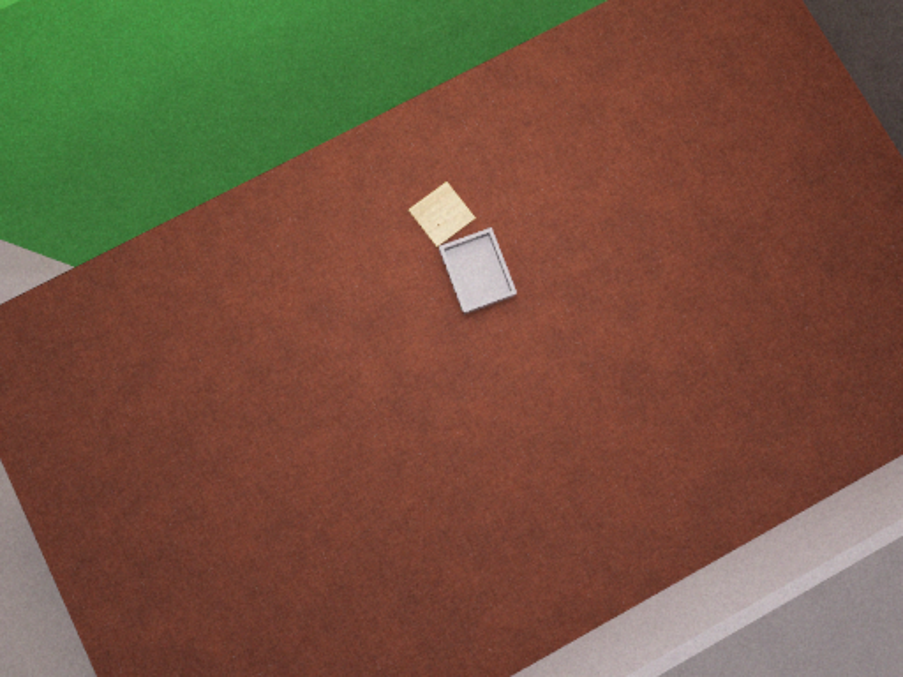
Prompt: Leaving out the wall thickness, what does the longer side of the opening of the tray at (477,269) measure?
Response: 11.0 centimeters

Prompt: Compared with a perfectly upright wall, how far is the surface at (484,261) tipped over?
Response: 90°

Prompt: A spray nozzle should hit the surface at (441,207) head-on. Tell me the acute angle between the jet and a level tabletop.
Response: 90°

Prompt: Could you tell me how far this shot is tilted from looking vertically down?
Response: 6°

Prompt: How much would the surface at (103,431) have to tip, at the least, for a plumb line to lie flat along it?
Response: 90°

